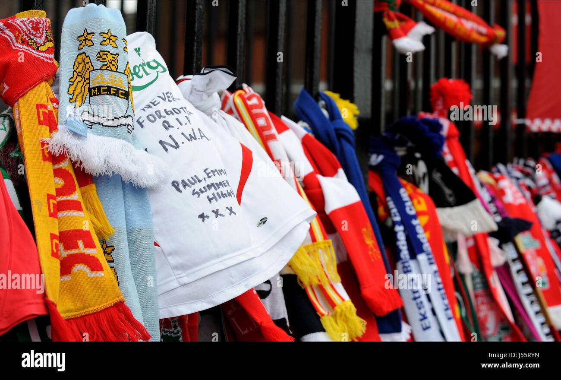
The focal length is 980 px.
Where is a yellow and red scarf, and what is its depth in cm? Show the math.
Pixel: (58, 197)
Opposite edges: (13, 17), (96, 338)
Size in the image = sqrt((96 - 13)^2 + (338 - 17)^2) = 332 px
Actual size: about 58.8 cm
Depth = focal length * actual size / size in the image = 980 * 58.8 / 332 = 173.6 cm
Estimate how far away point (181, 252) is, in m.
1.855
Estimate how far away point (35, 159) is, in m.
1.753
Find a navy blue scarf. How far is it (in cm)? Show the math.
Pixel: (351, 169)
Opposite edges: (304, 90), (400, 330)
Size in the image = sqrt((400 - 304)^2 + (330 - 90)^2) = 258 px
Actual size: about 65.2 cm
Depth = focal length * actual size / size in the image = 980 * 65.2 / 258 = 247.7 cm
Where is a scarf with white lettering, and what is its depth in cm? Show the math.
Pixel: (413, 250)
Opposite edges: (376, 137), (440, 340)
Size in the image = sqrt((440 - 376)^2 + (340 - 137)^2) = 213 px
Actual size: about 55.4 cm
Depth = focal length * actual size / size in the image = 980 * 55.4 / 213 = 254.9 cm
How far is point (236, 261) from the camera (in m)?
1.866
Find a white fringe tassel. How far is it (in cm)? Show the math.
Pixel: (110, 157)
Opposite edges: (44, 138), (168, 177)
Size in the image = sqrt((168 - 44)^2 + (177 - 138)^2) = 130 px
Actual size: about 23.5 cm
Depth = focal length * actual size / size in the image = 980 * 23.5 / 130 = 177.2 cm
